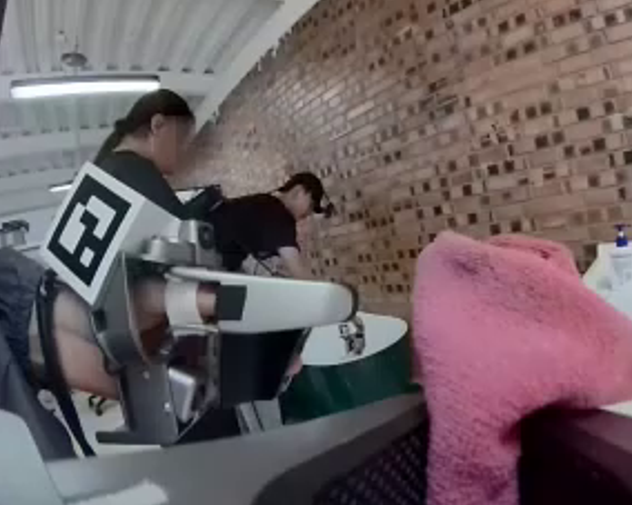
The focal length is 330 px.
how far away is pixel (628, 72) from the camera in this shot approximately 64.9 centimeters
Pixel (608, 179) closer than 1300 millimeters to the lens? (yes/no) yes
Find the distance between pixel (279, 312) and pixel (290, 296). approximately 1.0 centimeters
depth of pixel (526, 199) approximately 106.0 centimeters
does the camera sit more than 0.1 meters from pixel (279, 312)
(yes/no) yes
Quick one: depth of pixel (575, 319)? approximately 6.7 centimeters
